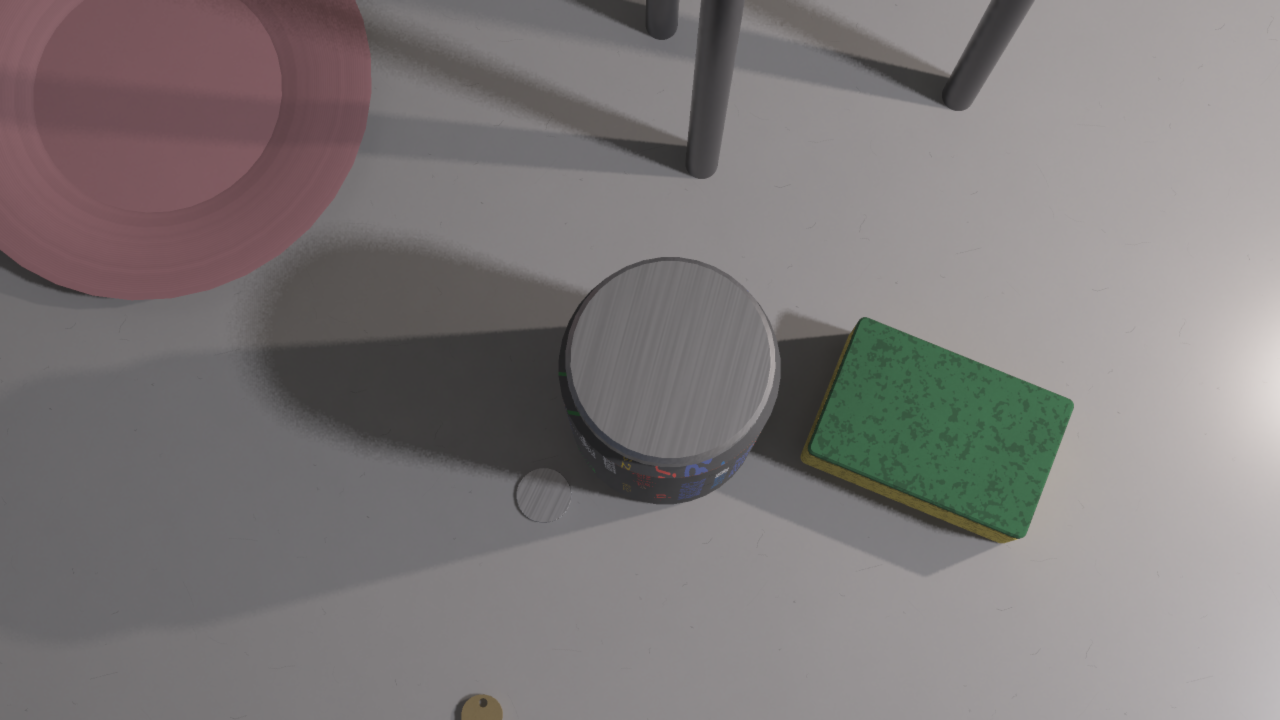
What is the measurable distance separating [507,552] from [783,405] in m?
0.14

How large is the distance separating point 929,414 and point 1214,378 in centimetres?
14.5

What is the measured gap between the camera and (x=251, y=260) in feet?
2.58

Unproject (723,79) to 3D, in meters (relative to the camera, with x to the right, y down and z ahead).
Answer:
(0.032, -0.108, 0.671)

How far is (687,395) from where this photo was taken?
0.65 metres

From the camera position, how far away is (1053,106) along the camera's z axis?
0.82 m

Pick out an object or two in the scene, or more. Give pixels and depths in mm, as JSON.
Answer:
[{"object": "sponge", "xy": [937, 431], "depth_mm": 751}]

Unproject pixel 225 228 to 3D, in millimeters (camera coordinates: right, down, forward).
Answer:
(-190, -60, 795)

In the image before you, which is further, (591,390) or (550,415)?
(550,415)

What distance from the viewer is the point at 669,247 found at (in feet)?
2.64

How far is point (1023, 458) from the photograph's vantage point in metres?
0.75

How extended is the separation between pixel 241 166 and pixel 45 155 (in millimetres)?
91

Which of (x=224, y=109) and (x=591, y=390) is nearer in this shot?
(x=591, y=390)

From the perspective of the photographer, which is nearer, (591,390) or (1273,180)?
(591,390)

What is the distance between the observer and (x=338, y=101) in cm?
80.3

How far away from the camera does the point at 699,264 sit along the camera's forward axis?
65.4 cm

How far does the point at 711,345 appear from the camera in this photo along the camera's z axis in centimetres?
64.9

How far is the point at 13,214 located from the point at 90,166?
4.1 centimetres
